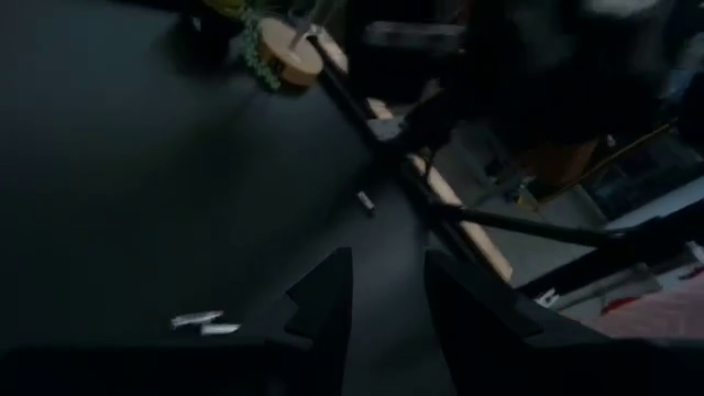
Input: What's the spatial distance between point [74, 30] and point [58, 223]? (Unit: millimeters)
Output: Roughly 258 millimeters
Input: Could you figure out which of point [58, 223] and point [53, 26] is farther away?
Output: Point [53, 26]
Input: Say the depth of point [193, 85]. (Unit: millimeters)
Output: Roughly 480 millimeters
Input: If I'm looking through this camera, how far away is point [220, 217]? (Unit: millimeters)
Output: Roughly 390 millimeters
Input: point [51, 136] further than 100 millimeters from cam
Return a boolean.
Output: True
